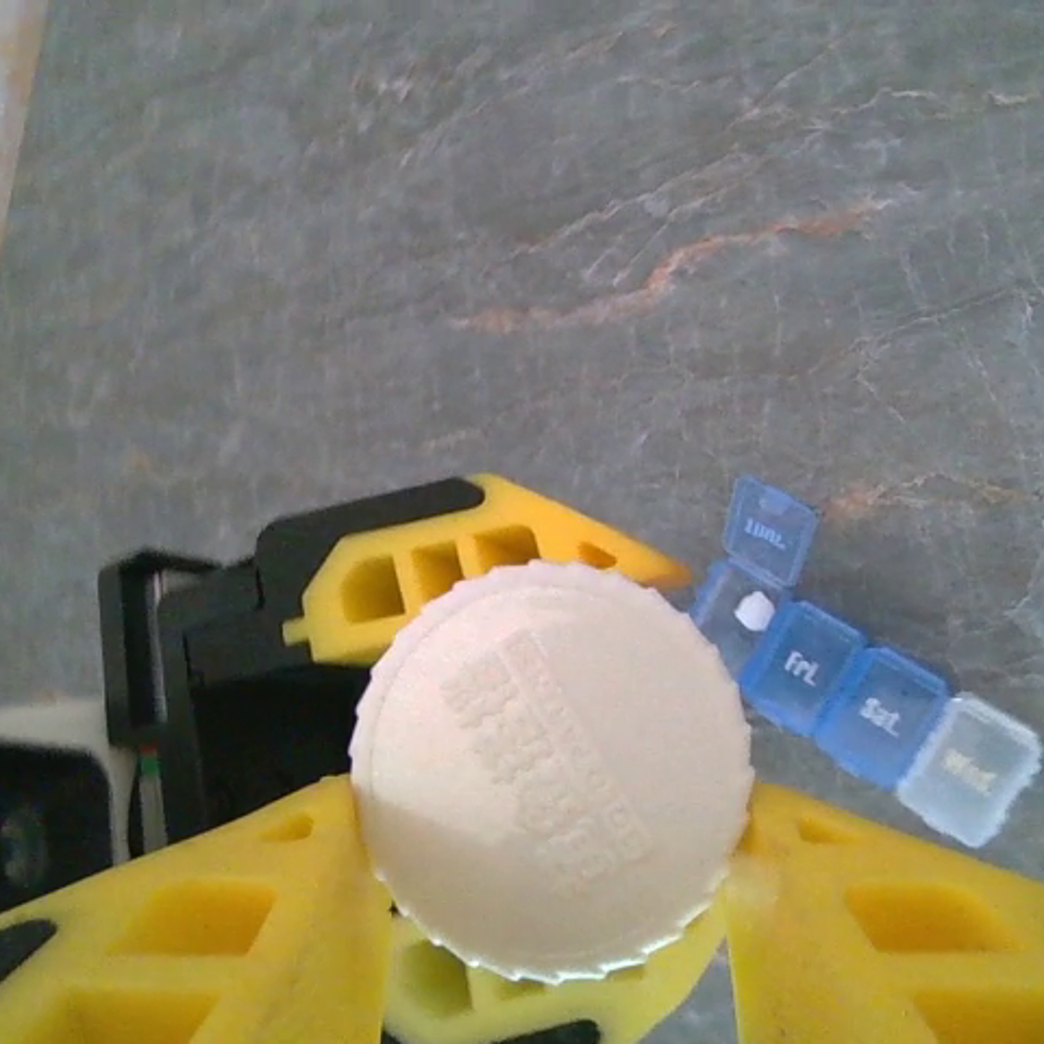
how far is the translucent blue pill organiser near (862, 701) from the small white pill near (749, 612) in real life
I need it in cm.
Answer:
Roughly 4.9 centimeters.
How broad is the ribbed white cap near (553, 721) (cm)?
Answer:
My estimate is 4.0 centimeters.
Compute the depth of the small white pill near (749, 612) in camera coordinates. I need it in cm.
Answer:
Estimated at 29.9 centimeters.
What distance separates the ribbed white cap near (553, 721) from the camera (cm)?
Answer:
The ribbed white cap near (553, 721) sits about 8.5 centimeters away.
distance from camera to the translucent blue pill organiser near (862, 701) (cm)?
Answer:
The translucent blue pill organiser near (862, 701) sits about 27.0 centimeters away.
